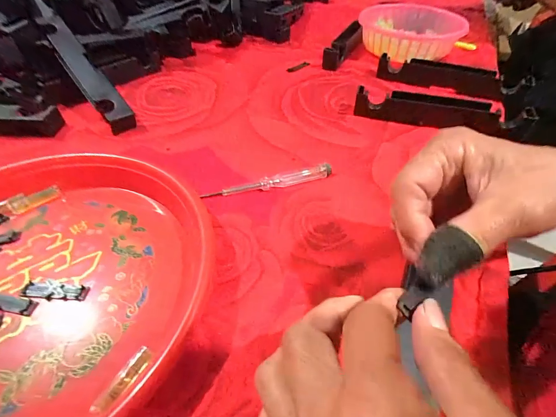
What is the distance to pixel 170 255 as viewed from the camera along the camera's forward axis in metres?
0.246

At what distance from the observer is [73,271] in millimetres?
235

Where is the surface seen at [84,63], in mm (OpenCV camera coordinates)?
(-235, -177, 376)

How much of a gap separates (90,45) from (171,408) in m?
0.466

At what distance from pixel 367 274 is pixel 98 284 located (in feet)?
0.661

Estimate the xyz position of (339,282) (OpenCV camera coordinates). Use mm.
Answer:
(46, 56, 233)

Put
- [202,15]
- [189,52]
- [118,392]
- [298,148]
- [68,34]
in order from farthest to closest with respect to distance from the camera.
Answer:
[189,52] > [202,15] > [68,34] > [298,148] > [118,392]

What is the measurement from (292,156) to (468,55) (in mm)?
428

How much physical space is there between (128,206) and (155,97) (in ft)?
0.686

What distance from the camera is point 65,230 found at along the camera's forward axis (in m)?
0.262

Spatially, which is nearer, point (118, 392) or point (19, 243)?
point (118, 392)

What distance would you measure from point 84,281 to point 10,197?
0.130 m

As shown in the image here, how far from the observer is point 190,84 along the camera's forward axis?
0.455 metres

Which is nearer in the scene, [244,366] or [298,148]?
[244,366]

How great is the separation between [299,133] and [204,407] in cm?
28.8

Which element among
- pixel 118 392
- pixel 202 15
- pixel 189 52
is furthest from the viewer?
pixel 189 52

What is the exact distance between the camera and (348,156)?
13.21 inches

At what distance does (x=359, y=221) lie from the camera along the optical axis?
27.6cm

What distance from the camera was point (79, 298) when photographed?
22.0 centimetres

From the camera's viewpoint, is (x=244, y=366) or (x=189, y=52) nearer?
(x=244, y=366)

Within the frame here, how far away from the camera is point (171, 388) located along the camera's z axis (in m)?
0.179

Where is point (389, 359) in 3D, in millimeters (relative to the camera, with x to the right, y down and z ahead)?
(38, 52, 106)

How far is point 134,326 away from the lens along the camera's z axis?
0.682ft
